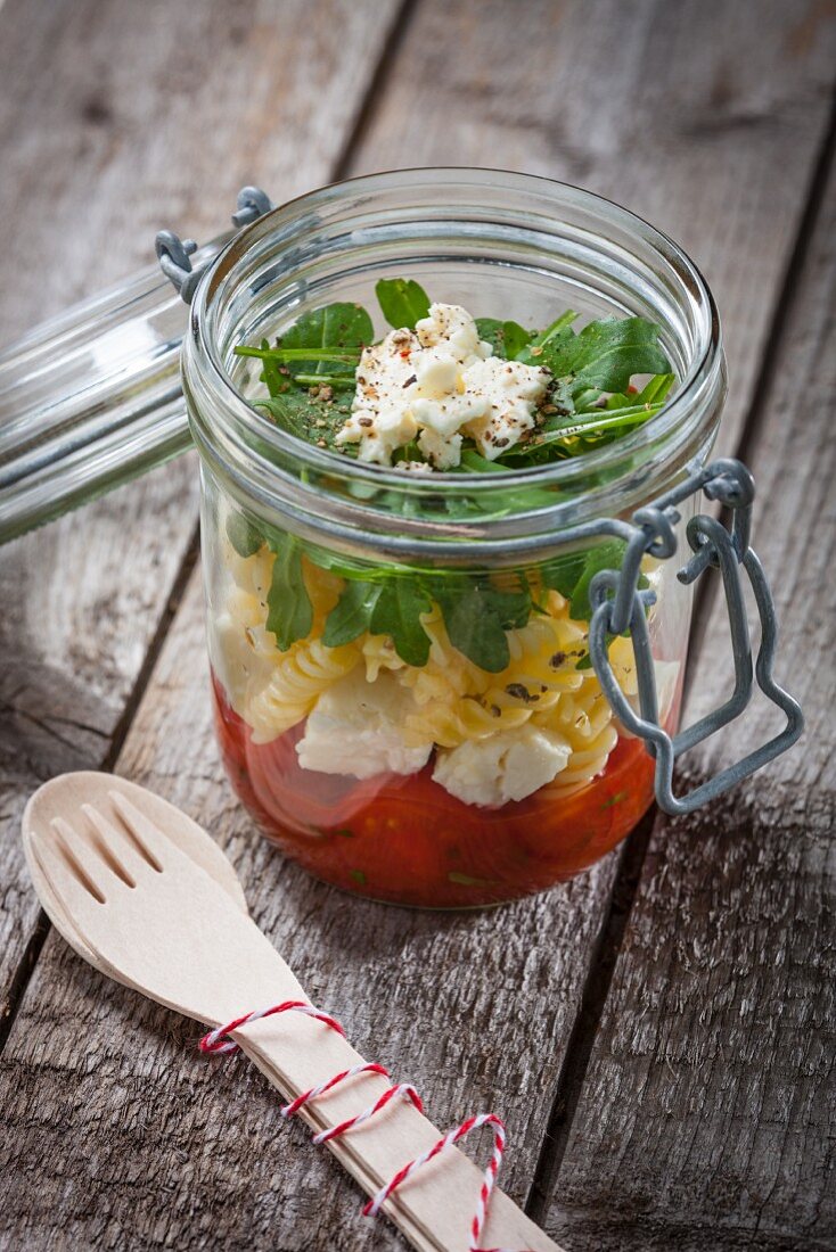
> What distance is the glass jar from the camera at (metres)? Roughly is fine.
Estimated at 0.40m.
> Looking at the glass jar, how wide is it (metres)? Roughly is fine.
Roughly 0.09m.
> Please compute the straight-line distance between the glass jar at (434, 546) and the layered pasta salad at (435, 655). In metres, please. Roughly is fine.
Somewhere around 0.02m.
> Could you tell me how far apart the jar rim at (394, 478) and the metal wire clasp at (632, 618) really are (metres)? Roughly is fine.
They're about 0.05m apart.
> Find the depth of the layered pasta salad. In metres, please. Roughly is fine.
About 0.41m from the camera.
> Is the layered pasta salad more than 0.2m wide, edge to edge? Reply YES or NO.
NO.
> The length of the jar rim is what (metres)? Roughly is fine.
It comes to about 0.10m.
